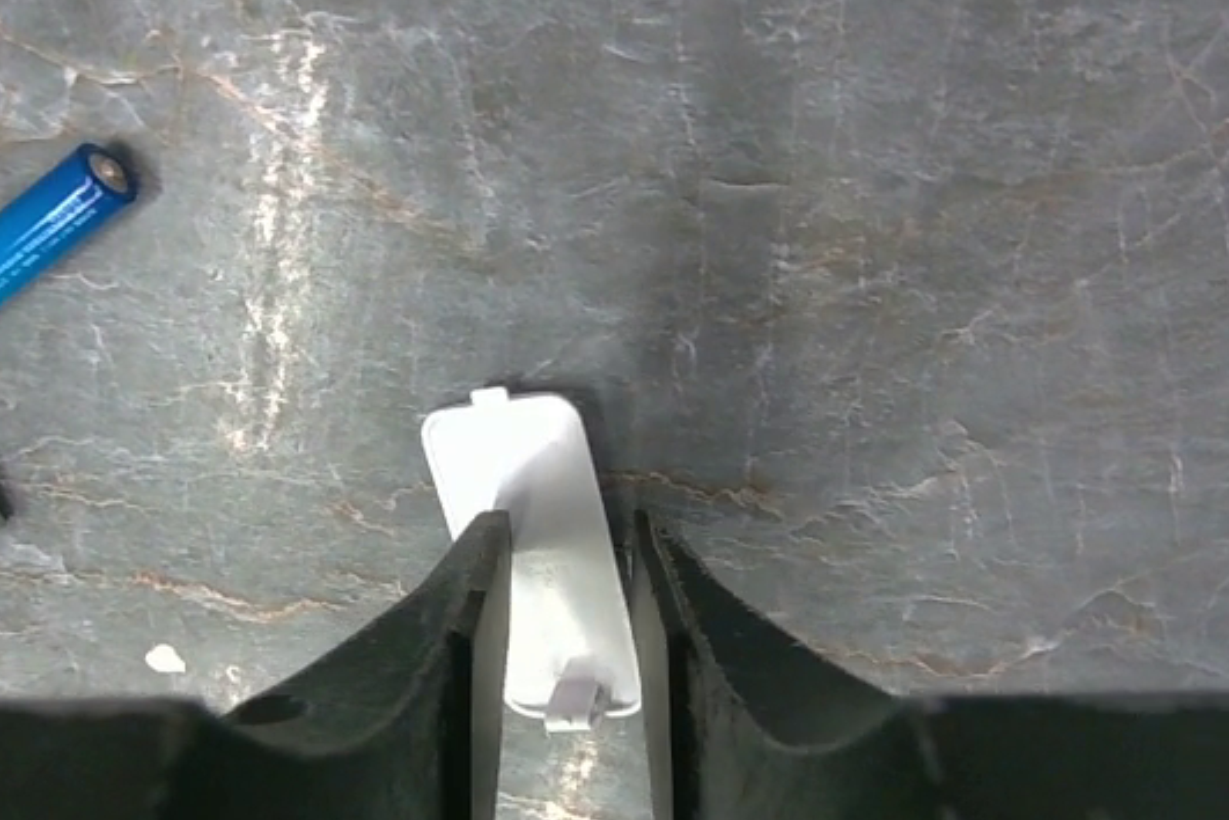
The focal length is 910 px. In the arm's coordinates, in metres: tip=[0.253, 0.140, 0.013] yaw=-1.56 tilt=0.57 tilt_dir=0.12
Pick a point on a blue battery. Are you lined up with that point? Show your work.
Blue battery: at (89, 186)
Spot straight below the gripper: (568, 523)
Error right in the picture ≈ -0.068 m
Error up in the picture ≈ 0.056 m
Picture right, in the arm's axes = (cos(yaw), sin(yaw)) = (cos(-1.56), sin(-1.56)) = (0.011, -1.000)
Picture up, in the arm's axes = (-sin(yaw), cos(yaw)) = (1.000, 0.011)
Move = error right × picture right + error up × picture up = -0.068 × (0.011, -1.000) + 0.056 × (1.000, 0.011) = (0.055, 0.069) m
Target = tip + move = (0.253, 0.140) + (0.055, 0.069) = (0.308, 0.209) m
Length of the move = √(0.055² + 0.069²) = 0.088 m
Lined up (within 0.02 m)? 0.088 ≥ 0.02, so no
